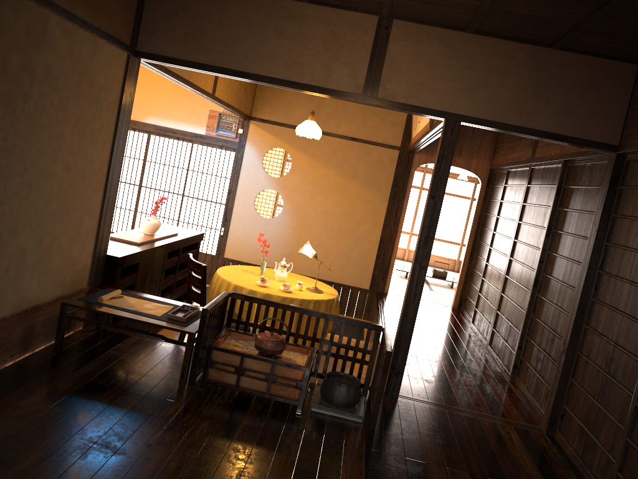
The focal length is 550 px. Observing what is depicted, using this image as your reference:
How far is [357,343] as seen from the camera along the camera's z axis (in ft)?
12.9

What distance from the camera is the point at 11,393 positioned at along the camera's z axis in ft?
9.53

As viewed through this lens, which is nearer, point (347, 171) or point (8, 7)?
point (8, 7)

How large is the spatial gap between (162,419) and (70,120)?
1839 mm

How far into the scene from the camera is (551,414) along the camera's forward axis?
152 inches

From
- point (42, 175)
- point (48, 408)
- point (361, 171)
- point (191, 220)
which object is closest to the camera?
point (48, 408)

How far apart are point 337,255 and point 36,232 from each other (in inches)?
197

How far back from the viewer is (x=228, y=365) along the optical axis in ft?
11.1

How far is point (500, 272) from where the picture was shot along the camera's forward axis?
235 inches

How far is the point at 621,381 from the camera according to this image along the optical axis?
317 cm

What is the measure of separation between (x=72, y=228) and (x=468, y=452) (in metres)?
2.88

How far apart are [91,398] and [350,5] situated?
292cm

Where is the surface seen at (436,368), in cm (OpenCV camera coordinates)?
(103, 127, 484)

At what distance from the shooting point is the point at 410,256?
12.0m

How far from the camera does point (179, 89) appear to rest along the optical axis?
788cm

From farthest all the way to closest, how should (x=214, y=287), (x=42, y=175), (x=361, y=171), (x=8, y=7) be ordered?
(x=361, y=171) > (x=214, y=287) > (x=42, y=175) > (x=8, y=7)

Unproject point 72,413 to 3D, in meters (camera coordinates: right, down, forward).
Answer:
(-1.26, 0.97, 2.83)

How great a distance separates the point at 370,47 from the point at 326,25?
341 millimetres

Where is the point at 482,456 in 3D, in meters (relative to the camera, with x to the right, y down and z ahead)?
(0.98, 1.40, 3.32)

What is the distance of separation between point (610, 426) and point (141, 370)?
9.32 ft

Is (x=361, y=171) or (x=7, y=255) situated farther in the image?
(x=361, y=171)

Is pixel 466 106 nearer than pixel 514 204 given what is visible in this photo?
Yes

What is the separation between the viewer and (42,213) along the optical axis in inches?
128
